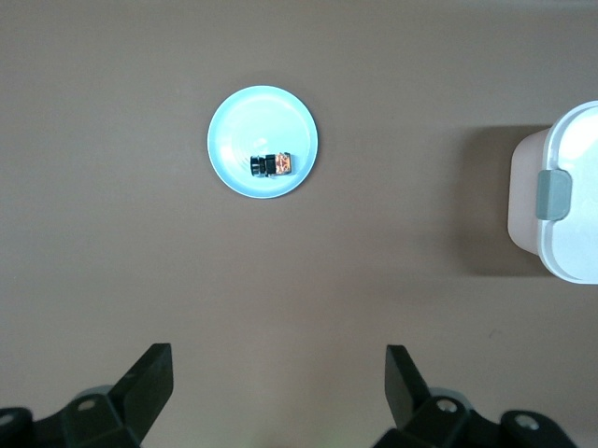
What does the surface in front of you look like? It is a plain, smooth, greyish-beige flat surface.
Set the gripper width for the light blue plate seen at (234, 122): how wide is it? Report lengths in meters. 0.185 meters.
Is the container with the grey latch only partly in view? Yes, it is cut off by the right edge of the photo.
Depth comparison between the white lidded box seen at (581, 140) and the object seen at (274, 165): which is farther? The object seen at (274, 165).
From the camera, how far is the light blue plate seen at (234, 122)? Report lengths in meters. 0.612 meters.
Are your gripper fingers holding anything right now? No, they're empty.
